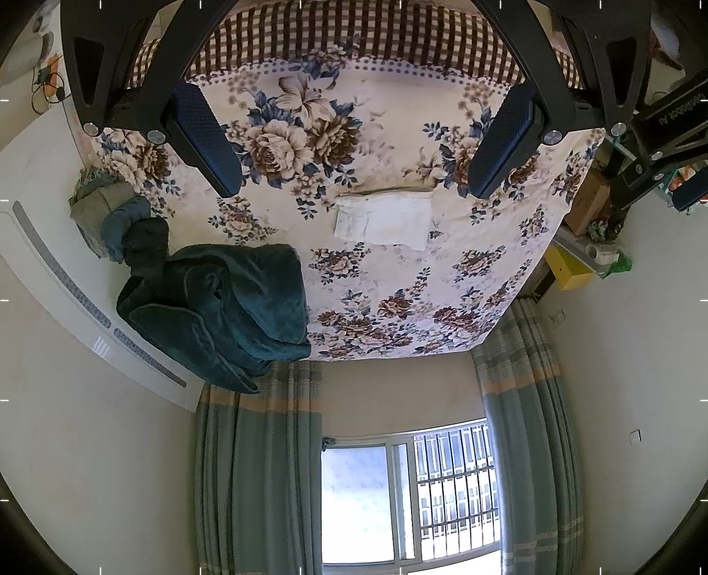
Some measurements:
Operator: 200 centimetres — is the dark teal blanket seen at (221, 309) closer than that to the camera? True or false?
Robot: True.
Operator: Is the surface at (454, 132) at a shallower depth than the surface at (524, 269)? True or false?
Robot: True.
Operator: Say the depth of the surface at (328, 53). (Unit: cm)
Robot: Approximately 45.8 centimetres.
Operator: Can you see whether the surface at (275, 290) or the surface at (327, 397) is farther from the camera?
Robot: The surface at (327, 397).
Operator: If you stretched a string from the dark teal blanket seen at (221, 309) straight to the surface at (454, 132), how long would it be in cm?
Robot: Approximately 92.8 centimetres.
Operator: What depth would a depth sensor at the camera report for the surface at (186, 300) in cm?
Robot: Approximately 81.1 centimetres.
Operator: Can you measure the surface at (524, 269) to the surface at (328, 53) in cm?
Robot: Approximately 114.1 centimetres.
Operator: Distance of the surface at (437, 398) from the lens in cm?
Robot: Approximately 166.9 centimetres.
